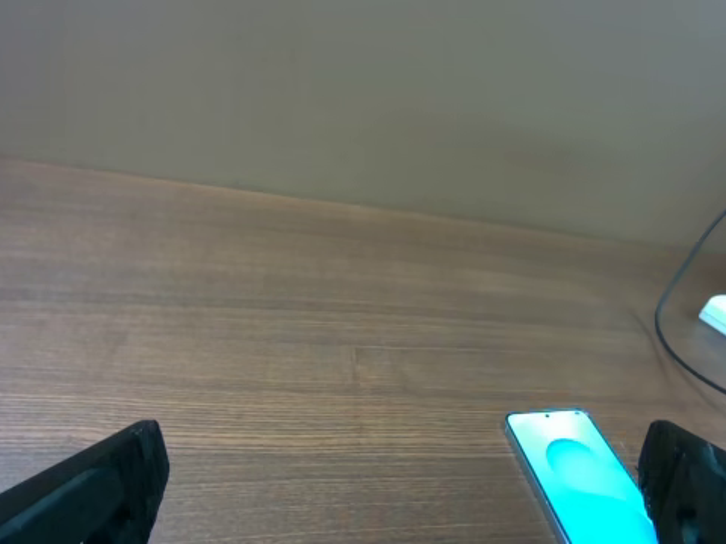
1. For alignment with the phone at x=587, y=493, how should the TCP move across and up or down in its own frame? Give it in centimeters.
right 11.1 centimeters and down 18.3 centimeters
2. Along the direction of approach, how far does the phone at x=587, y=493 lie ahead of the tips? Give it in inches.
roughly 5.5 inches
